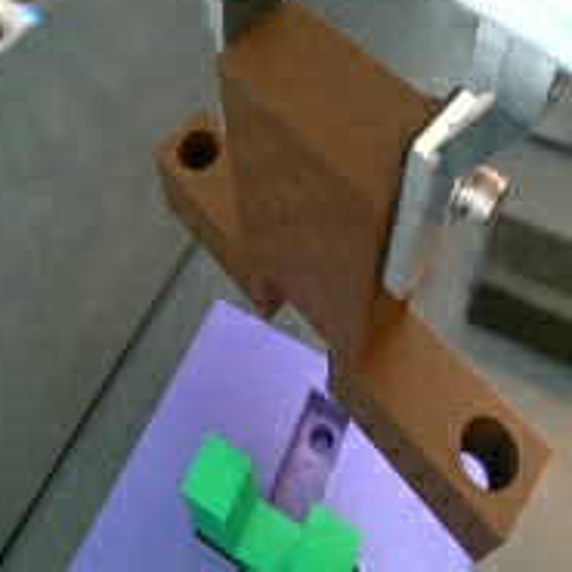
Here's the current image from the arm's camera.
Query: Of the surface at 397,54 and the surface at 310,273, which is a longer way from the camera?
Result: surface at 397,54
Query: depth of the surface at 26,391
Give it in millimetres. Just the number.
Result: 383
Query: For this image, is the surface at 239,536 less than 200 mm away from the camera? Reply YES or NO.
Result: NO.
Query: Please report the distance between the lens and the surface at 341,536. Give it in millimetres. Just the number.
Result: 262
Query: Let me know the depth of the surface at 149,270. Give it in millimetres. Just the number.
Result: 466
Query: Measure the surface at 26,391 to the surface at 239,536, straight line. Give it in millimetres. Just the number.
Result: 202
